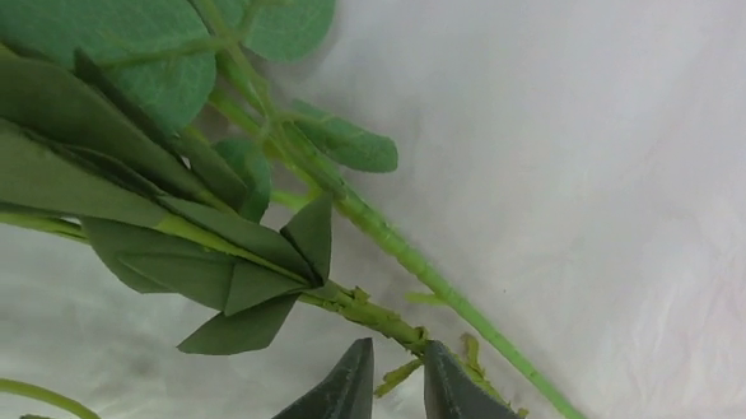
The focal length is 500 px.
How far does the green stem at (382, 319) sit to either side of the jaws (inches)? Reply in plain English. My estimate is 0.2in to the left.
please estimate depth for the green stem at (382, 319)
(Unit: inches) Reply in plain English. 5.8in or so.
